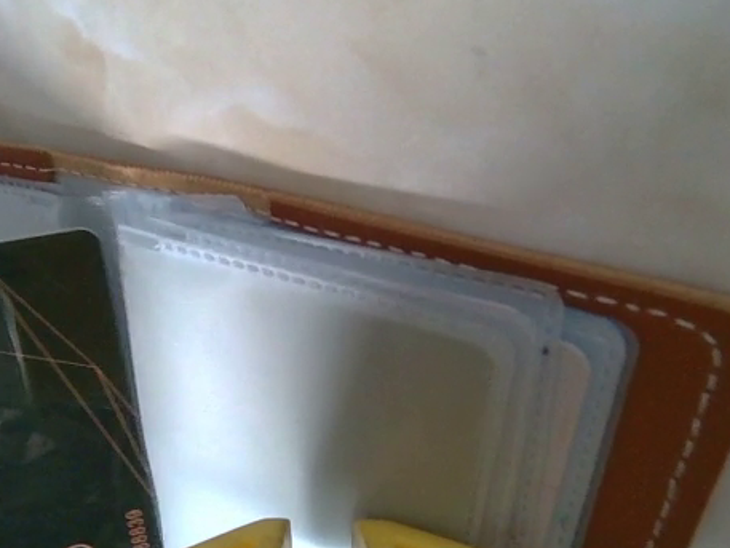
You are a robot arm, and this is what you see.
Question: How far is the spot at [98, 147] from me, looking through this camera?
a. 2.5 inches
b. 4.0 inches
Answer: b

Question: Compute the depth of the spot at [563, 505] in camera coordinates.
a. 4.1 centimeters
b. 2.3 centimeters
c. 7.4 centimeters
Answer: c

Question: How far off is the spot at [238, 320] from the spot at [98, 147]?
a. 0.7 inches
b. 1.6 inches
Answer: b

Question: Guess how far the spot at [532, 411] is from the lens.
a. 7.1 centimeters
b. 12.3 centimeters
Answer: a

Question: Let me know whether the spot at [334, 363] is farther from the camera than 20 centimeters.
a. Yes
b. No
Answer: b

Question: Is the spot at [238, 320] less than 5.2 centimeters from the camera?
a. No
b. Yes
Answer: a

